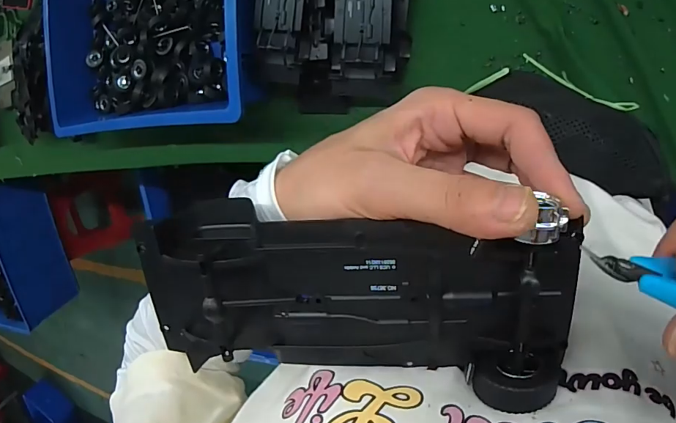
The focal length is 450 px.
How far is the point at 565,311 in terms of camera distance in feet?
0.57

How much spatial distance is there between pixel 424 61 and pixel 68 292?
175.0 cm

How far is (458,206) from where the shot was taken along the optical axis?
0.15m

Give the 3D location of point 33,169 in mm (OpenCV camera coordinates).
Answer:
(-863, -147, 1065)

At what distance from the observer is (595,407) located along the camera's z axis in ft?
0.52

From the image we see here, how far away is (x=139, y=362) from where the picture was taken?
277 millimetres

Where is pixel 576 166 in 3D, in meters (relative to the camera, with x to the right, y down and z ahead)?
(0.191, -0.041, 0.332)

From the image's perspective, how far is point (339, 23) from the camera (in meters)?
0.54

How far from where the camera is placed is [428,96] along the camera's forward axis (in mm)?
191

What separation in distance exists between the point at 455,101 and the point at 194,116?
1.677ft

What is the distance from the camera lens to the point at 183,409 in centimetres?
25.4

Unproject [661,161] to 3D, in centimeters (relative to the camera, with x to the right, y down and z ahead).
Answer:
(26.9, -5.1, 30.9)

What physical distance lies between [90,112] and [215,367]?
2.447ft

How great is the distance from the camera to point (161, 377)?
0.854 feet

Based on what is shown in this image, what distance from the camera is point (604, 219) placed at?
0.981 ft
